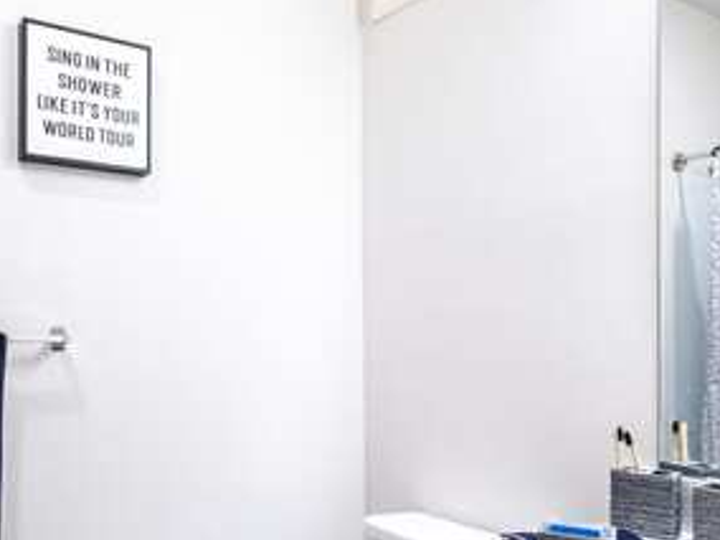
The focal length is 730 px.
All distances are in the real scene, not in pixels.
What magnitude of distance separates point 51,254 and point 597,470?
1262 millimetres

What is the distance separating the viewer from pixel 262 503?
6.24 ft

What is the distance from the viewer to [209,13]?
190 cm

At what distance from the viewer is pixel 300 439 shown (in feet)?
6.58

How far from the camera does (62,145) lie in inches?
61.8

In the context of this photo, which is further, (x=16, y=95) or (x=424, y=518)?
(x=424, y=518)

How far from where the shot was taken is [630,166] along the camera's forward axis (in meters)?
1.63

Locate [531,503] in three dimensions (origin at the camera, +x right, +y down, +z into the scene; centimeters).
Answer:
(37, 53, 171)

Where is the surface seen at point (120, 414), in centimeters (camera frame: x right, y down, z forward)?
(-57, 34, 164)

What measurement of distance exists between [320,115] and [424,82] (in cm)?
30

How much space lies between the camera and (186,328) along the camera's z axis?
70.1 inches

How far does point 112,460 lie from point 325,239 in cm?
86

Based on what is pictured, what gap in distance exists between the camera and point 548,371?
1.72m

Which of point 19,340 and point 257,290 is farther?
point 257,290

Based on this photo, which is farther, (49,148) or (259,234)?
(259,234)

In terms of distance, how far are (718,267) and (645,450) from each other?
0.38 m

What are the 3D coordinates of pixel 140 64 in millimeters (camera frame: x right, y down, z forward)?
(-528, -488, 1722)

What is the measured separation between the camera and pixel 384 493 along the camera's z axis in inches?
81.3

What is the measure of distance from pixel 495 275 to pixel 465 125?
38 cm

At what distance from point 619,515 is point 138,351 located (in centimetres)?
108

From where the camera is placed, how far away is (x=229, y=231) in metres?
1.88
